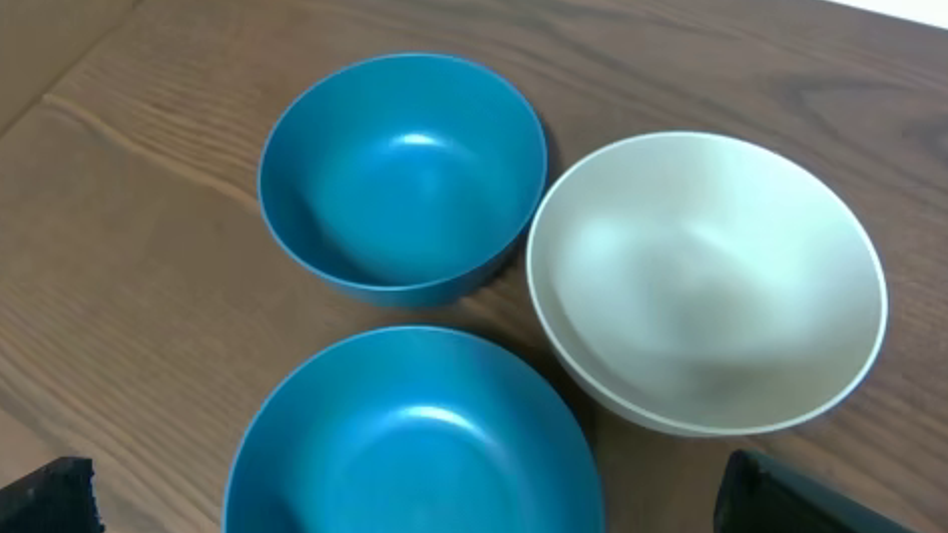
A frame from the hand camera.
Does the white cup come after or before the image centre in a left-to-right scan?
Answer:
after
If the gripper needs to reach the white cup, does it go right or left from the camera's viewpoint?
Answer:
right
